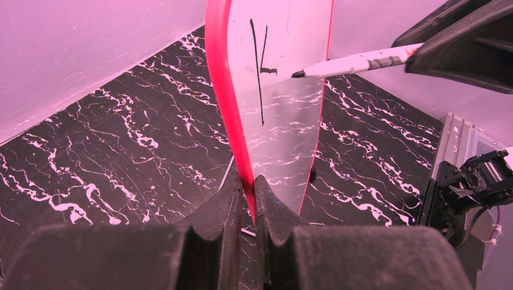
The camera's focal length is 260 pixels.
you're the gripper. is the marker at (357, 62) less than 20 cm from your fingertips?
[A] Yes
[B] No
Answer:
A
